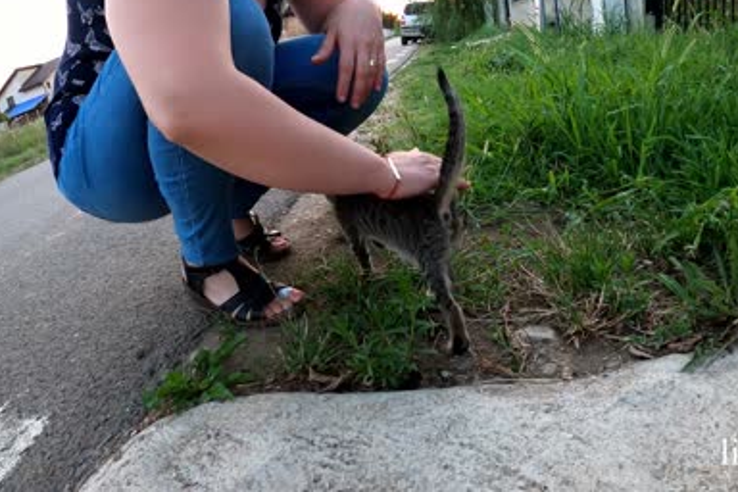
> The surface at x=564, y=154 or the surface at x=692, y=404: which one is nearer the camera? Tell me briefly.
The surface at x=692, y=404.
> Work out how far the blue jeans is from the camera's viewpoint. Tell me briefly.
Roughly 167 centimetres from the viewpoint.
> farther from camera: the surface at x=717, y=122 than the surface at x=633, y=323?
yes
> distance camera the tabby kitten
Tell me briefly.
It's about 168 centimetres away.
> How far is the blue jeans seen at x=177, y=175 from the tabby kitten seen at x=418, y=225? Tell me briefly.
Roughly 37 centimetres.
